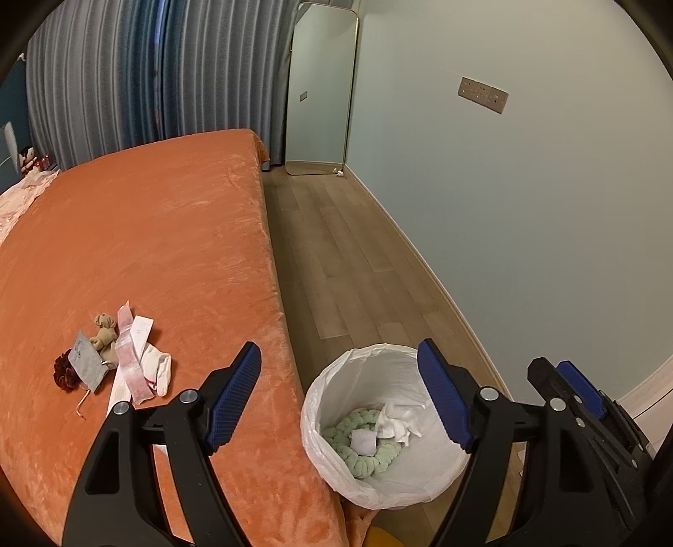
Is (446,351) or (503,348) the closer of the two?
(503,348)

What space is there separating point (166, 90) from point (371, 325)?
1.996 meters

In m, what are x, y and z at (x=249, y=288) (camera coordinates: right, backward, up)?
(-0.169, -0.482, -0.028)

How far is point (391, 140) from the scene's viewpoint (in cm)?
137.6

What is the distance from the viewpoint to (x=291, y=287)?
1.131 metres

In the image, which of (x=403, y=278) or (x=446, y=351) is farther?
(x=403, y=278)

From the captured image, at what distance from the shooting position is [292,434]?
30.7 cm

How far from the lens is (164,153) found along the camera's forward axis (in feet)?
3.081

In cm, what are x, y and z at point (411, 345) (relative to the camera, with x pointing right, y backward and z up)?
(30.5, -100.6, -29.6)

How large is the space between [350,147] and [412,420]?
194.5 centimetres

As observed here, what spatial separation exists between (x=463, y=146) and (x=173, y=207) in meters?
1.093

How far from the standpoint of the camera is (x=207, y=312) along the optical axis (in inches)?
16.59

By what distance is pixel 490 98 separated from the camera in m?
0.685

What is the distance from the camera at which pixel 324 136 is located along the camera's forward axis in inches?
74.05

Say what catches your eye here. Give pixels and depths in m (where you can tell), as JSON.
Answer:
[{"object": "crumpled white paper towel", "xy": [400, 421], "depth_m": 0.455}, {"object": "green knitted ring", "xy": [355, 459]}, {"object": "tall mirror", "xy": [320, 88]}, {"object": "white liner", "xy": [337, 379], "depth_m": 0.355}, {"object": "wooden floor", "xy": [349, 261], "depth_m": 1.306}, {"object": "orange bed", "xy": [147, 236], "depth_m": 0.538}]

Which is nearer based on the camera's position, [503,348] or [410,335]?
[503,348]

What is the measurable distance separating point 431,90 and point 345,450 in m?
1.404

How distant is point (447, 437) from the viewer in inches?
13.27
